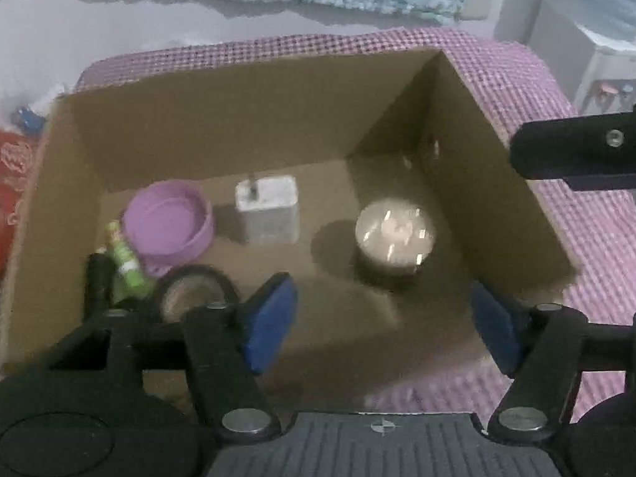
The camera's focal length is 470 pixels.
Is it false that the purple bowl at 169,222 sits right of the photo's centre?
=> Yes
Pulling the green tube toward the side edge of the photo it's closest to: right or left?
=> Left
